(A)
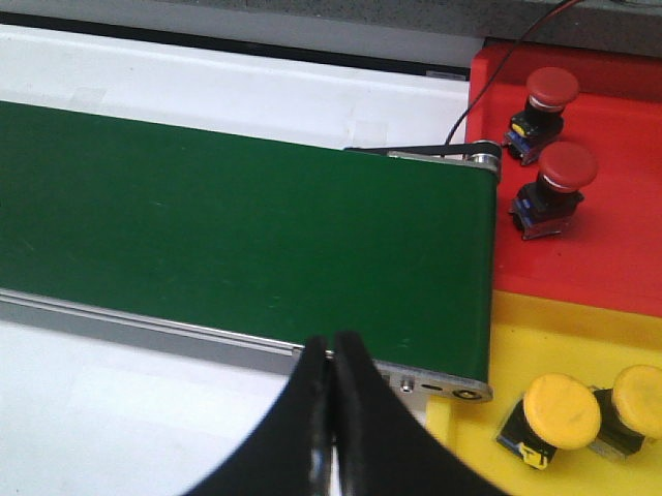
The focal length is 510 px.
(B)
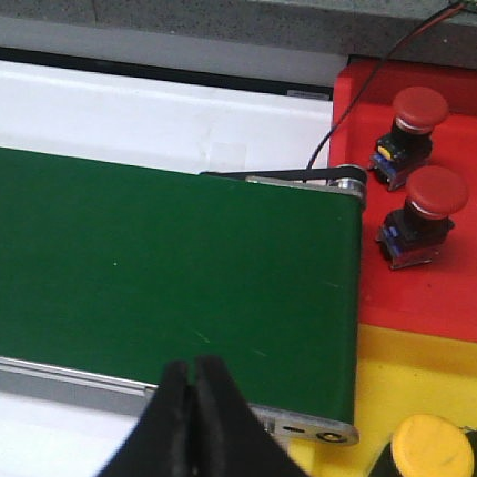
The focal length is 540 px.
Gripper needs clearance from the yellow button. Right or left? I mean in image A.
left
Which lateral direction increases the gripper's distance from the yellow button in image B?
left
